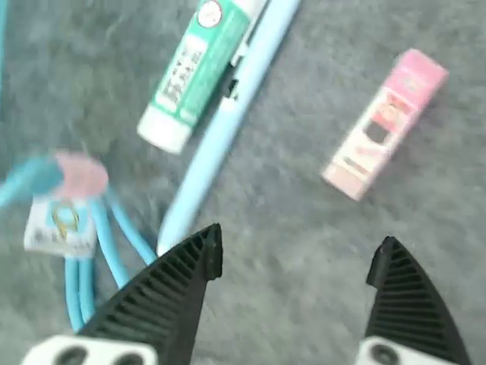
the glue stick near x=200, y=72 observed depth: 14.0 cm
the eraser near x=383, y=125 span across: 1.9 cm
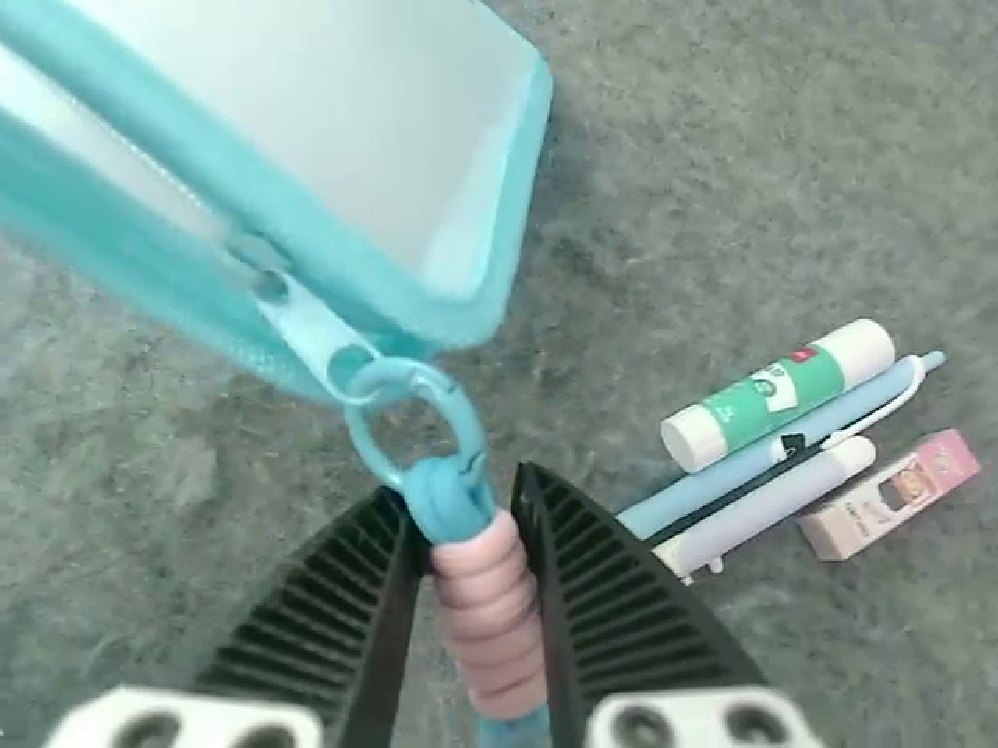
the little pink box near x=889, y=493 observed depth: 22.8 cm
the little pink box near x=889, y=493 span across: 1.7 cm
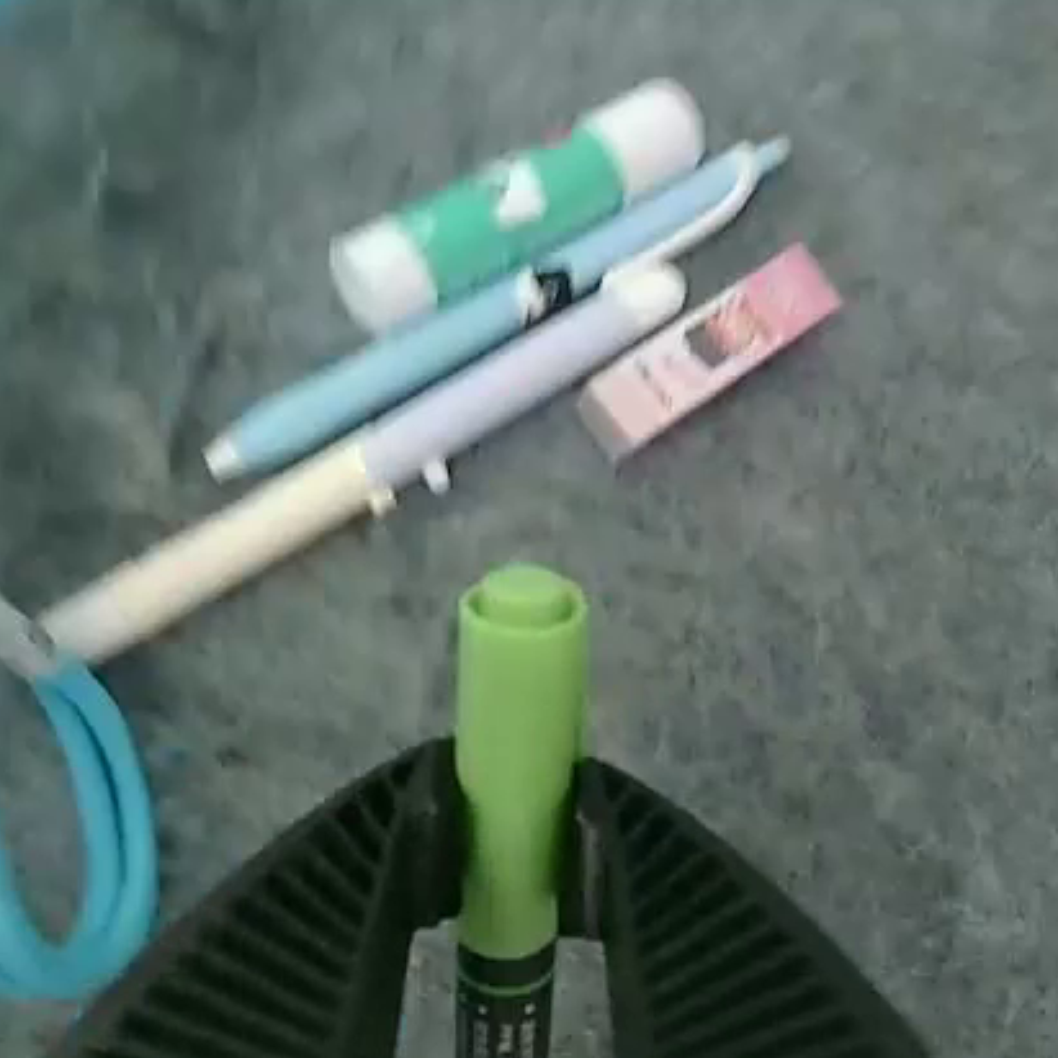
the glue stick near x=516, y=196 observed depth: 22.9 cm
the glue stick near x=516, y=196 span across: 2.0 cm
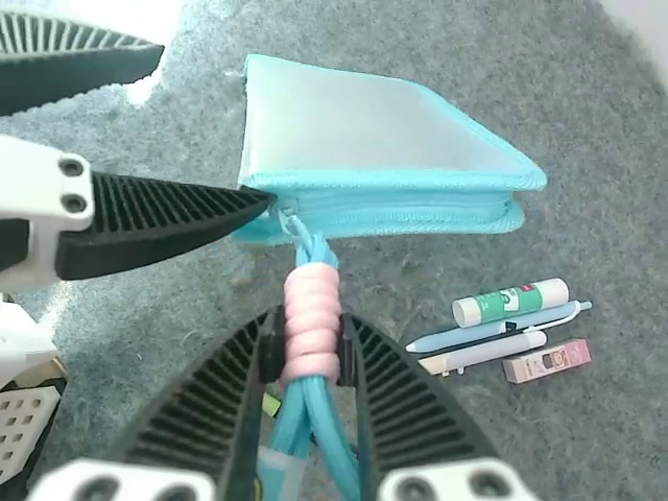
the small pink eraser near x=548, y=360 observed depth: 33.2 cm
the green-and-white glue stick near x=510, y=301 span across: 1.8 cm
